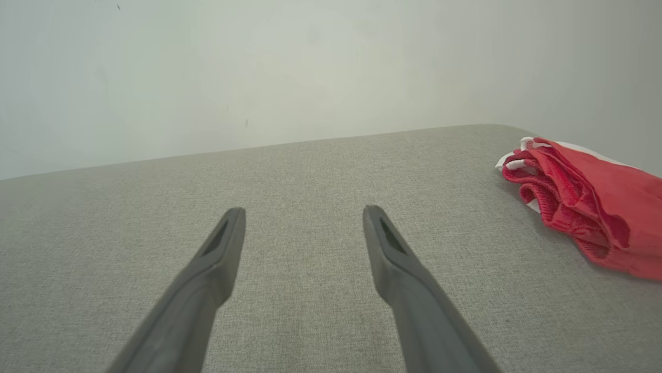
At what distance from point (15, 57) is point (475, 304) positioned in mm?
906

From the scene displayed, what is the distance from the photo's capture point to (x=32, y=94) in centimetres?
59.6

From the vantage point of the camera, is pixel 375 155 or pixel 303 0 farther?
pixel 303 0

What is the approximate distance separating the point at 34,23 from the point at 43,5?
4.2 centimetres

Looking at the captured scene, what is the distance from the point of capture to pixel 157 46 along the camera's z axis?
0.57 metres

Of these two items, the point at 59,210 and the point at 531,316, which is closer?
the point at 531,316

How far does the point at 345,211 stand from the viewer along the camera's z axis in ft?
0.95

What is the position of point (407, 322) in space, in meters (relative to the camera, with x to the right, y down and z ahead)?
(0.019, 0.033, 0.070)

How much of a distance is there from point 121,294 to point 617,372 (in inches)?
13.42

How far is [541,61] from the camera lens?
23.73 inches

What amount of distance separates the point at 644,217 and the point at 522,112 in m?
0.51

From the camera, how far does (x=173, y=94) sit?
0.61 meters

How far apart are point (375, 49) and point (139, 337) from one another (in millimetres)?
618

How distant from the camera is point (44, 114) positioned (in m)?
0.62

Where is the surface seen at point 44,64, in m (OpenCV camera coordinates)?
(-0.593, -0.255, 0.572)

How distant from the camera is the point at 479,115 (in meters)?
0.65

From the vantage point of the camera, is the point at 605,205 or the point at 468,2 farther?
the point at 468,2

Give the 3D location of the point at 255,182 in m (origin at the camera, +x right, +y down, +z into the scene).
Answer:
(-0.092, -0.005, 0.355)

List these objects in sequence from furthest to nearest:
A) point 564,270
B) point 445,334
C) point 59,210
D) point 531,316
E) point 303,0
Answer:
point 303,0 > point 59,210 > point 564,270 > point 531,316 > point 445,334

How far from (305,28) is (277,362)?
56.3 centimetres

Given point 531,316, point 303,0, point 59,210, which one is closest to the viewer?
point 531,316

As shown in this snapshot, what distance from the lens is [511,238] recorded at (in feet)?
0.81

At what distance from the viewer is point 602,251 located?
0.22m
